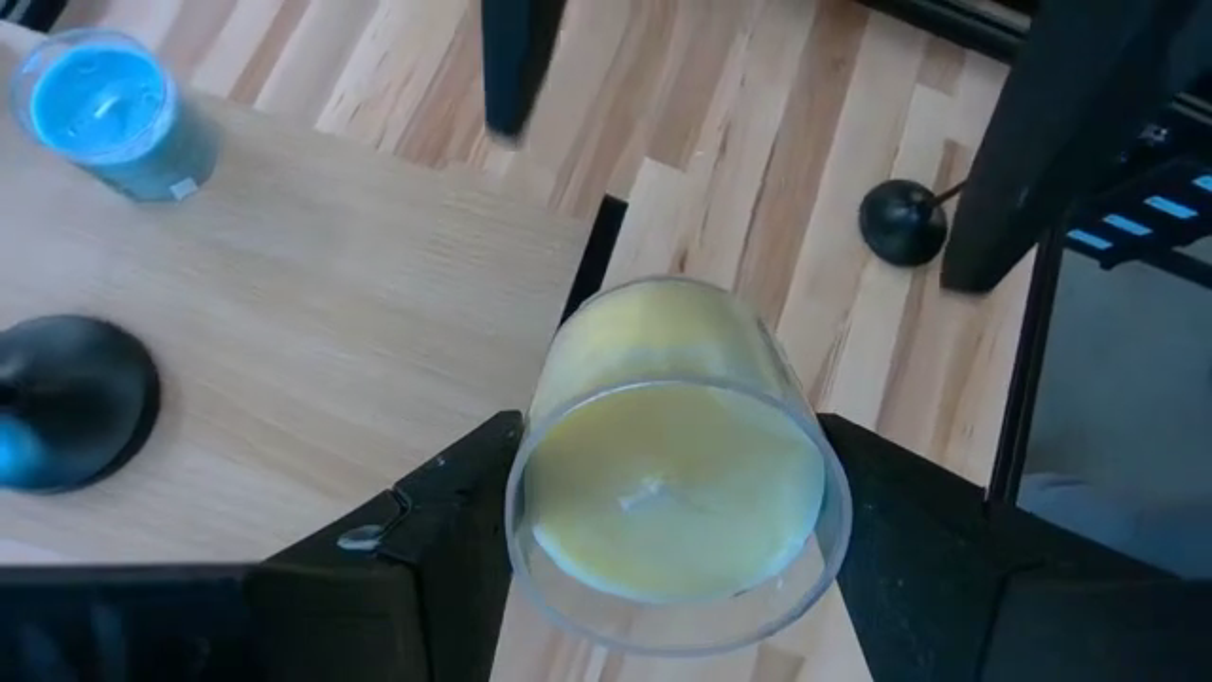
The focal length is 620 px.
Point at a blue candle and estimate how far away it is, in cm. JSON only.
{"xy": [106, 112], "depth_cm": 22.9}
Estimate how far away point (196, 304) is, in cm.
25.3
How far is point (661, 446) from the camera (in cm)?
8.8
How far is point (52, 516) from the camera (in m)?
0.23
